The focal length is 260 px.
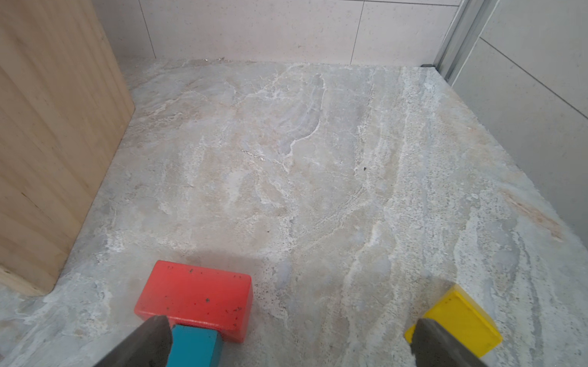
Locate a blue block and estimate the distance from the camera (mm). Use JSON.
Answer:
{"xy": [193, 355], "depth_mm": 132}

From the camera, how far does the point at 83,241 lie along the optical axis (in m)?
0.190

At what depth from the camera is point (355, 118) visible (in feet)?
1.008

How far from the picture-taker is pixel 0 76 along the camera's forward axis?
0.448 feet

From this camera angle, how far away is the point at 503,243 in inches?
8.46

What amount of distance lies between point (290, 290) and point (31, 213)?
166 millimetres

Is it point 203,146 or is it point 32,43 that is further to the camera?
point 203,146

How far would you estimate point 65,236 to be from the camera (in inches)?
7.01

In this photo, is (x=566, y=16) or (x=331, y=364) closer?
(x=331, y=364)

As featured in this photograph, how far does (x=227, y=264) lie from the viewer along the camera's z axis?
18.8 centimetres

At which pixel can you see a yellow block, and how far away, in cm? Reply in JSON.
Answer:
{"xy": [458, 320], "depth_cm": 15.2}

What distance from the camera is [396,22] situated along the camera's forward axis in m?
0.389

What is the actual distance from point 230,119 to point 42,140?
0.162 m

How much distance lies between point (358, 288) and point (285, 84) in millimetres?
261

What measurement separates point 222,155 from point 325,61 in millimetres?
262

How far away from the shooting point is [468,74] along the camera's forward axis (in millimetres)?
396

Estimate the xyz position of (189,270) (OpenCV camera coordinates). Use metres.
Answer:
(-0.063, 0.048, 0.154)

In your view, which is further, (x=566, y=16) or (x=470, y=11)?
(x=470, y=11)

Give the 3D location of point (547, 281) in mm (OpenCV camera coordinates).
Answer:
(191, 69, 197)

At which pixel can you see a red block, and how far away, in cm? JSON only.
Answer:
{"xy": [196, 300], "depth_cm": 14.4}
